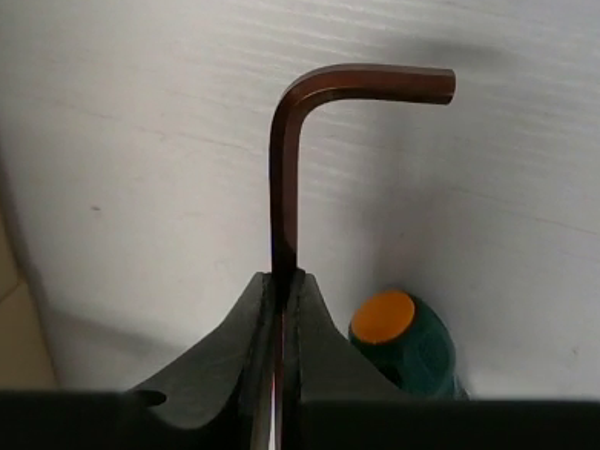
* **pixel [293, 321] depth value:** 110 mm.
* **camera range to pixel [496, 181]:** 183 mm.
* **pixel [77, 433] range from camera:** 33 mm.
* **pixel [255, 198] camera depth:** 211 mm.
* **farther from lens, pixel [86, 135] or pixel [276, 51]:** Pixel [86, 135].
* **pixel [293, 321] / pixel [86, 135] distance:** 141 mm.
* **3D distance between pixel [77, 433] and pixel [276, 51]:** 162 mm.
